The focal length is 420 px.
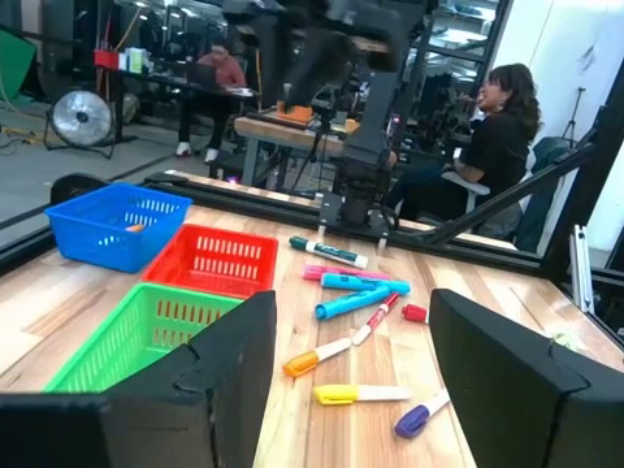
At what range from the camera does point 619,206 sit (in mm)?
2964

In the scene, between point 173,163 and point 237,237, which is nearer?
point 237,237

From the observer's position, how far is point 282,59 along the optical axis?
16.36 inches

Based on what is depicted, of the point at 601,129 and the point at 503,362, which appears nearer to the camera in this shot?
the point at 503,362

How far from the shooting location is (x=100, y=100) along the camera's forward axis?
3.532 metres

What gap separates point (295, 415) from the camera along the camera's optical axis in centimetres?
32.8

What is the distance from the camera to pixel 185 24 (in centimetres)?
376.7

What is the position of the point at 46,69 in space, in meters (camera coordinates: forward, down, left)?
(4.173, -1.624, 2.624)

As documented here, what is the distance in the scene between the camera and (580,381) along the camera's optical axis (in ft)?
0.198

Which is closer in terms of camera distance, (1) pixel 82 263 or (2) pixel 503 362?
(2) pixel 503 362

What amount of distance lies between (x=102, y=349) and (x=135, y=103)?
462.9 centimetres

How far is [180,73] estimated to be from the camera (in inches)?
138.04

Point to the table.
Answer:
(499,306)

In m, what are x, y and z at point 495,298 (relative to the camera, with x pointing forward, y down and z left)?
(0.616, 0.095, -0.272)

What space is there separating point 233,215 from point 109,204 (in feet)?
0.694

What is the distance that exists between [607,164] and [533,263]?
199mm

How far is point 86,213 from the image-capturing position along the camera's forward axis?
20.68 inches

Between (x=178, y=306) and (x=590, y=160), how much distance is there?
0.666 metres
